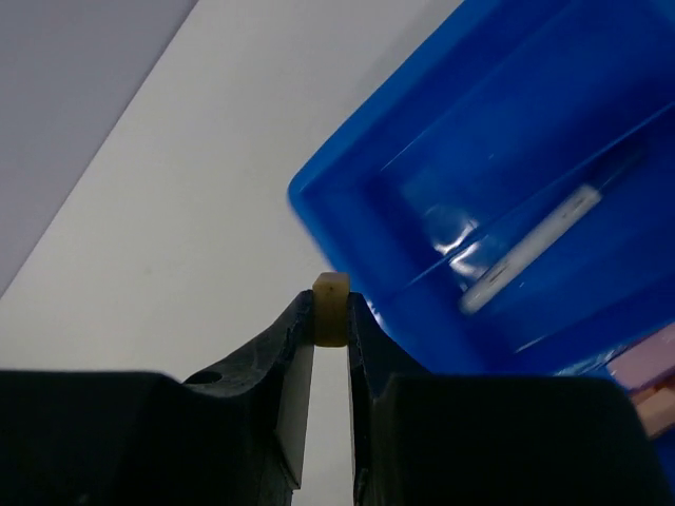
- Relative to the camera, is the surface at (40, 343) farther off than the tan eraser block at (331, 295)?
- yes
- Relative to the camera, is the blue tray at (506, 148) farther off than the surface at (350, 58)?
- no
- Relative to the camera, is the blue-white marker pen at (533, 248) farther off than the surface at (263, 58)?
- no
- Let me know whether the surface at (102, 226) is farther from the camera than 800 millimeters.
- no
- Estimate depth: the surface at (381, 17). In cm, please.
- Its depth is about 29.0 centimeters.
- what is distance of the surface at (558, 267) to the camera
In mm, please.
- It's about 260 millimeters away.
